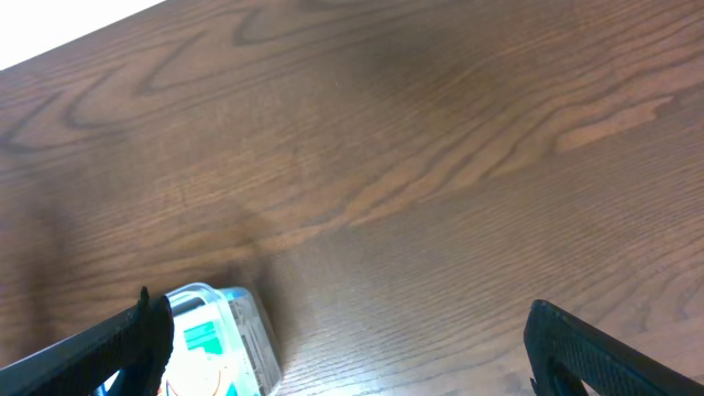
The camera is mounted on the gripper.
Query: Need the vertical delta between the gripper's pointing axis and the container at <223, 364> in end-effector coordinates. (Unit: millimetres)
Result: 194 millimeters down.
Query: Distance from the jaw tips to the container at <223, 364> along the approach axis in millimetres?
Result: 151 millimeters.
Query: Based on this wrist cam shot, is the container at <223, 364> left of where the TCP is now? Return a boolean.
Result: True
